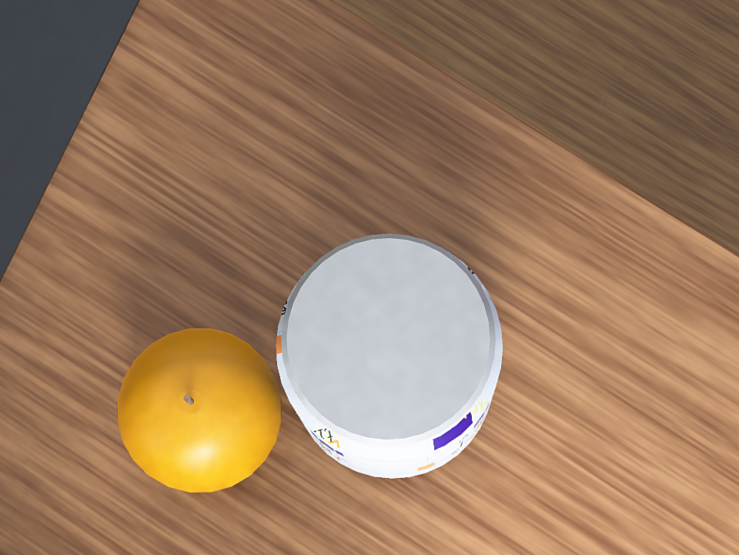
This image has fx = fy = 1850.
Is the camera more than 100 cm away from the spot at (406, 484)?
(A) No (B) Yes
A
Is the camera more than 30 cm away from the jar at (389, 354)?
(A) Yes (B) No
A
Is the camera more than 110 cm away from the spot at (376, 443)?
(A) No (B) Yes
A
